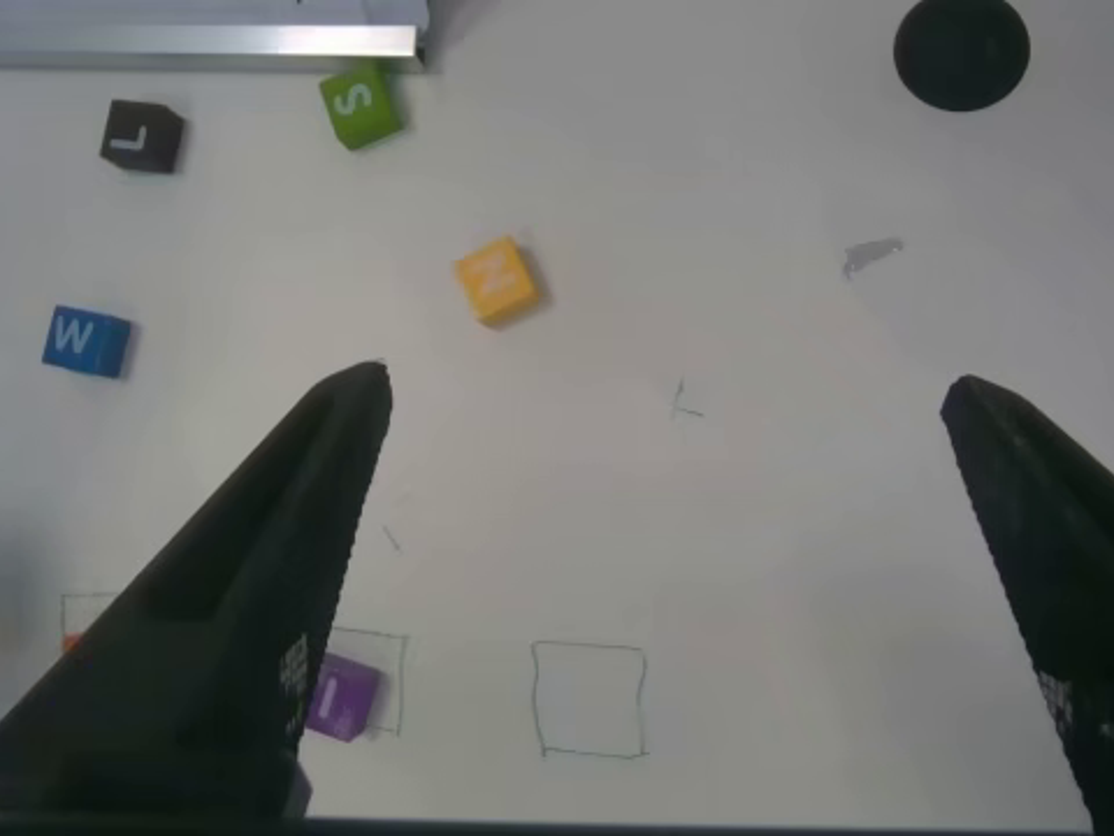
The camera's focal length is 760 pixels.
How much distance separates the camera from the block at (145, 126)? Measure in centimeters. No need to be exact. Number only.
36

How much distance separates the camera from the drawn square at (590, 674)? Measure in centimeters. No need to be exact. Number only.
33

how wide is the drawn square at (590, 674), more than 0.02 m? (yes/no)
Yes.

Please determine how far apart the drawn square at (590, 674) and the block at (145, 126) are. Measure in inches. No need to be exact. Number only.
13

